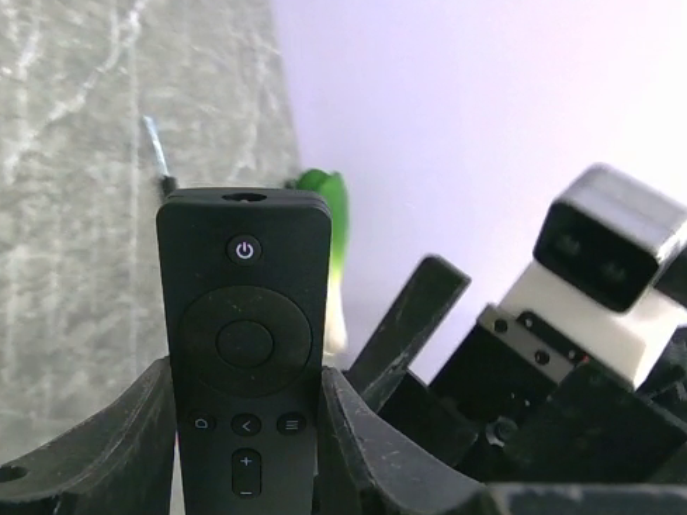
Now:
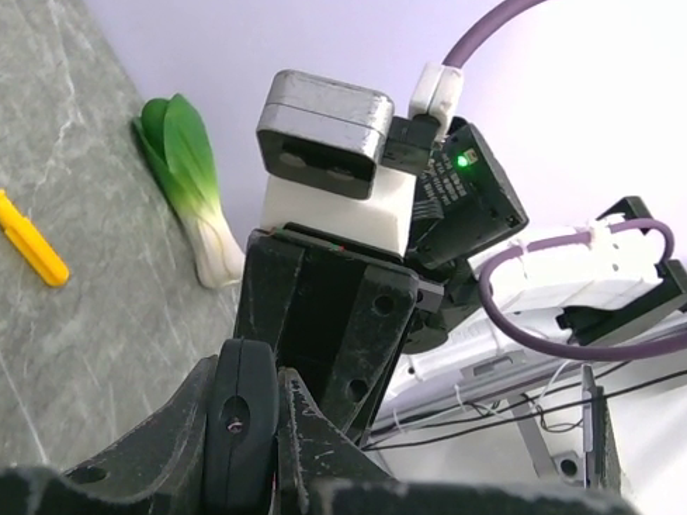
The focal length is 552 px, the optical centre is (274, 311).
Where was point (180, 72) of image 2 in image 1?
[341, 155]
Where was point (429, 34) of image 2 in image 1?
hidden
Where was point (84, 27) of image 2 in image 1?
[278, 91]
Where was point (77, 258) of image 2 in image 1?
hidden
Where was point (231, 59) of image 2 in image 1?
[391, 159]
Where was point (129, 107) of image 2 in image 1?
[289, 169]
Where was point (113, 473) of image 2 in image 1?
on the gripper
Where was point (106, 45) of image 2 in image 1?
[288, 112]
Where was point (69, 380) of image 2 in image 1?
hidden
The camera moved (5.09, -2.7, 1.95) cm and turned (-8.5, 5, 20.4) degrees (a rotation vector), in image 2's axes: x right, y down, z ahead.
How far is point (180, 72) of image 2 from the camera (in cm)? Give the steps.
In image 1: (341, 155)
Lens distortion: small
Corrected for the turn = (341, 155) rotated by (8.5, -5, -20.4) degrees = (219, 58)
Parallax in x = 219 - 180 = 39 px
Pixels from centre = 219 - 274 = -55 px
Depth = (focal length * move right - pixels from centre * move ahead) / parallax = (552 * 5.09 - (-55) * 1.95) / 39 = (2809.68 - (-107.25)) / 39 = 2916.93 / 39 = 74.8 cm
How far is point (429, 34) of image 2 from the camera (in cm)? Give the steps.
In image 1: hidden, so can't triangulate
Estimated depth ≈ 67.4 cm
